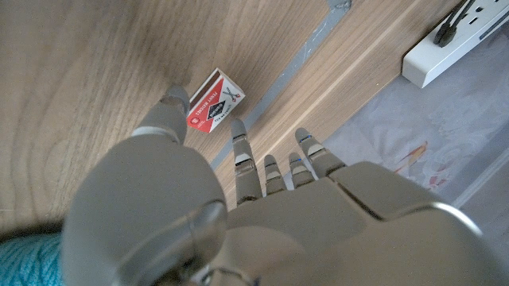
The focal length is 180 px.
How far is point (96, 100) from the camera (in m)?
0.12
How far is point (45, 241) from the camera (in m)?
0.17
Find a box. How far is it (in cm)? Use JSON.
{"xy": [218, 96], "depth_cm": 15.5}
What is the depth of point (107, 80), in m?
0.12
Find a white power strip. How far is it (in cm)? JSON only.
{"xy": [430, 59], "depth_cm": 27.0}
